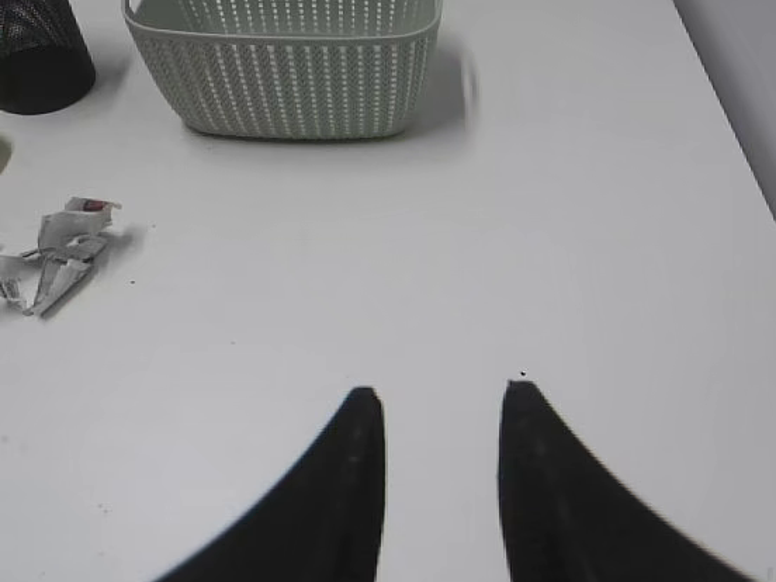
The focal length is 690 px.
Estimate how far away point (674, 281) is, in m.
0.432
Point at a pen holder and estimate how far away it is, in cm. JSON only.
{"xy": [40, 48], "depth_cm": 48.3}
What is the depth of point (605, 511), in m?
0.080
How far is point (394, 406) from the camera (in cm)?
37.0
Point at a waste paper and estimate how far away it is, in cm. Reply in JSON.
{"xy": [55, 252], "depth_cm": 40.7}
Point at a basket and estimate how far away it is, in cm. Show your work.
Pixel: (288, 63)
Endpoints: (145, 62), (428, 62)
Span in the image = 428 - 145 = 283 px
Actual span ≈ 18.3 cm
Distance from the camera = focal length × actual span / span in the image = 690 × 18.3 / 283 = 44.6 cm
